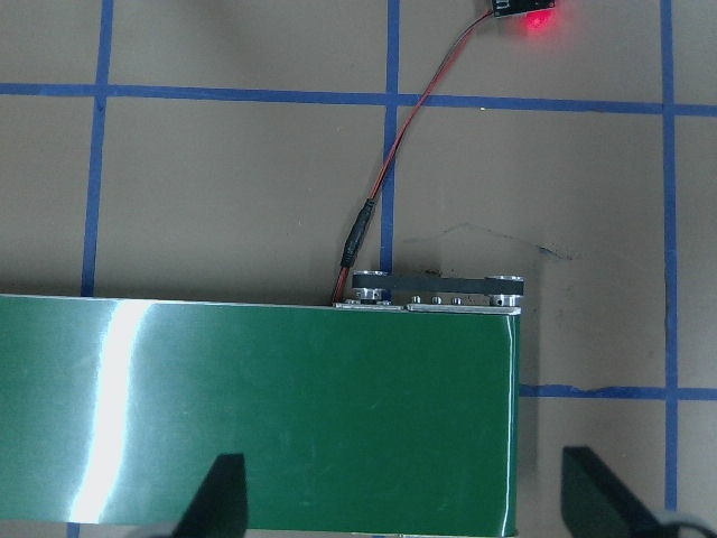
1. I need to know which of point 677,410 and point 412,443 is farther from the camera. Reply in plain English.
It would be point 677,410.
2. Which is nearer to us in this shot, point 635,304 or point 393,458? Reply in plain English.
Closer: point 393,458
3. Along the viewing direction, how far away is point 575,352? Reply in plain English.
42.9 cm.
